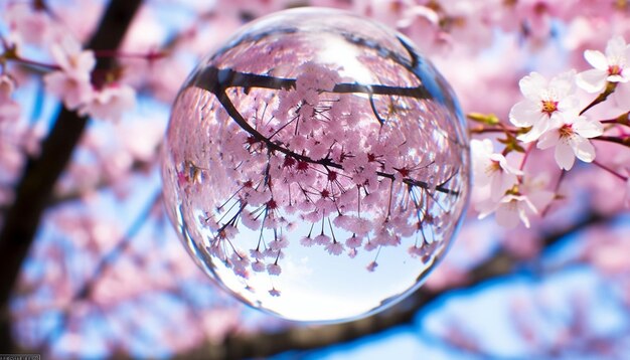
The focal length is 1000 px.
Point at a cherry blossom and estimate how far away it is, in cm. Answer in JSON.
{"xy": [544, 104], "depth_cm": 37.7}
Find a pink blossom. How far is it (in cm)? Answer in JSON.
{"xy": [518, 204], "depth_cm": 40.6}
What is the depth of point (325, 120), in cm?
34.5
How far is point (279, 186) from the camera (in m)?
0.347
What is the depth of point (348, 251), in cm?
35.4
